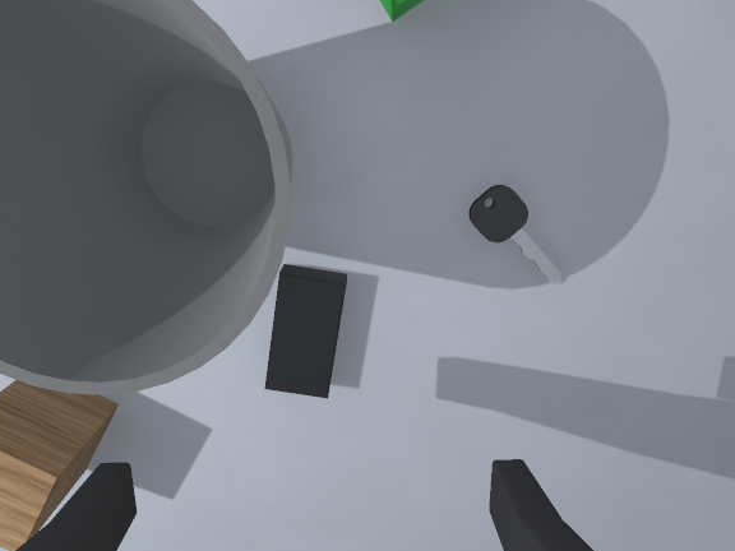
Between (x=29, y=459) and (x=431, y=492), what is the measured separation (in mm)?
165

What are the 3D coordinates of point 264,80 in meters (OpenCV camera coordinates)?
(-0.039, -0.073, 0.206)

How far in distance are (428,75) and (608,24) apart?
0.217 ft

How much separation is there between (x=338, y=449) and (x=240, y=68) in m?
0.19

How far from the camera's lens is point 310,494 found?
0.837 feet

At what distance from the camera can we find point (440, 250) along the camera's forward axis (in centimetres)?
22.5

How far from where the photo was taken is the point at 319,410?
0.24 meters

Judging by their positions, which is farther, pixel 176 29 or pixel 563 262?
pixel 563 262

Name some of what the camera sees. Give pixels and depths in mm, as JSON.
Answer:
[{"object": "cup", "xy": [68, 172], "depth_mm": 165}, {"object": "key", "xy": [509, 226], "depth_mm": 219}, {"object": "block", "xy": [305, 330], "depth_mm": 217}]

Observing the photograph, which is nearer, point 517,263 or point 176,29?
point 176,29

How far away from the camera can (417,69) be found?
0.676ft

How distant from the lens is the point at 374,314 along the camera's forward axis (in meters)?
0.23

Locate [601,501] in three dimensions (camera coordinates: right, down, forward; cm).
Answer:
(10.6, 10.3, 25.8)

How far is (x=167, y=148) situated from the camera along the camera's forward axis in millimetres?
208

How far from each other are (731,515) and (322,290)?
217 mm

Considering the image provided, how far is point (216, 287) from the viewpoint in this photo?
15.1cm

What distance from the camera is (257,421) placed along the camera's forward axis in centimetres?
24.5
